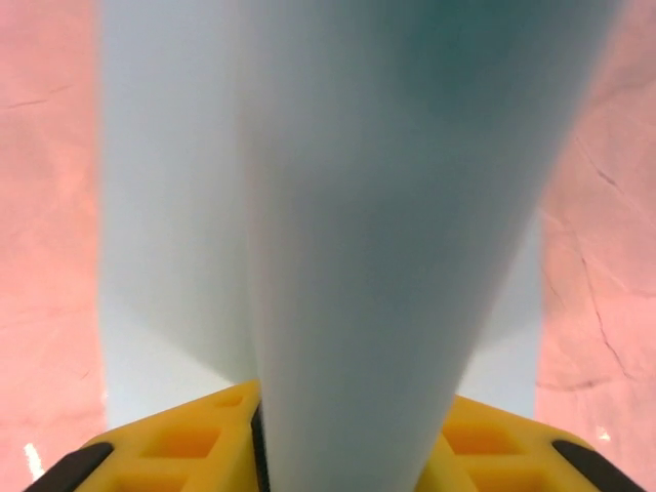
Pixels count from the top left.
- How far off is pixel [49, 27] from the paper at pixel [390, 205]? A rough figure will do. Use a full sentence.
- The segment joining the paper at pixel [390, 205] and pixel [49, 27] has a length of 78 mm.
- Where along the depth axis is the paper at pixel [390, 205], counting from the camera? A rough figure will do. Use a full sentence.
- From the viewpoint of this photo, the paper at pixel [390, 205] is 72 mm away.
- pixel [616, 130] or pixel [92, 409] nearer to camera
Use a full sentence.
- Looking at pixel [616, 130] and pixel [92, 409], what sits nearer the lens is pixel [616, 130].
- Could you estimate how far pixel [529, 465] is from the camera? A rough figure will do. Use a full sentence.
- The camera is separated from pixel [529, 465] by 56 mm.
- What's the z-distance of pixel [115, 296] from the camera? A rough figure will do. Use a full sentence.
- The depth of pixel [115, 296] is 110 mm.
- What distance separates pixel [416, 444] from the camera? A rough figure will do. Use a full sentence.
- Looking through the camera, pixel [416, 444] is about 64 mm away.
